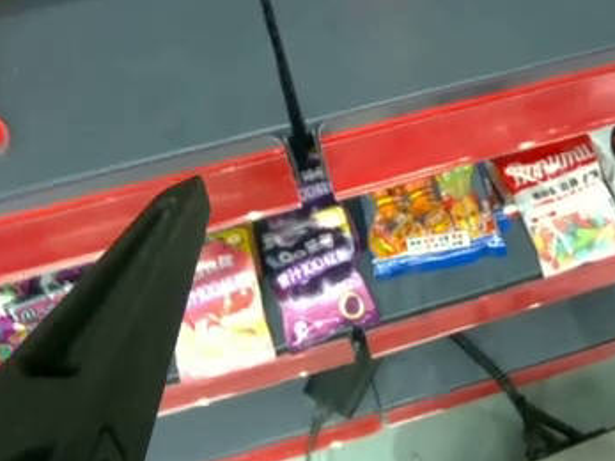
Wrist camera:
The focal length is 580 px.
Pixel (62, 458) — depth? approx. 7.6 cm
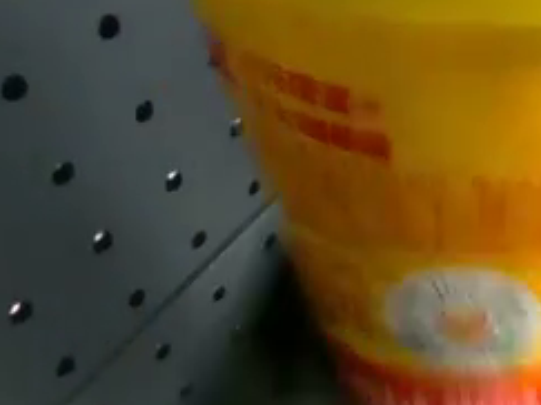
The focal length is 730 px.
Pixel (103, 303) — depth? approx. 20.9 cm
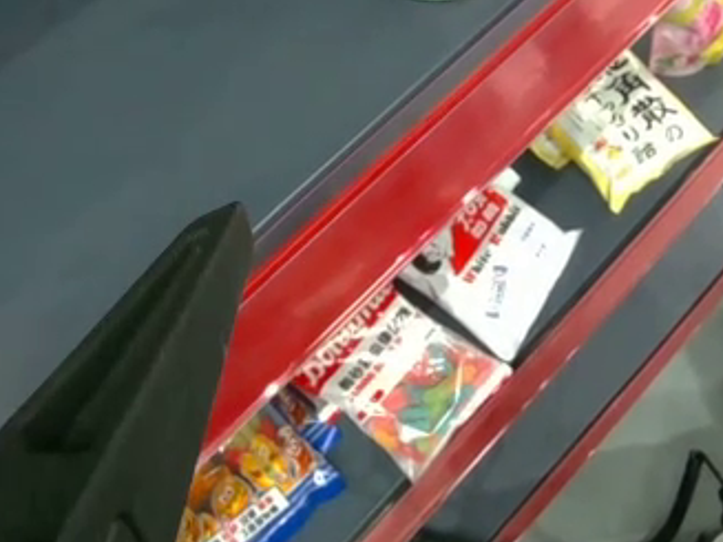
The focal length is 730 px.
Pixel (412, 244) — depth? approx. 28.0 cm
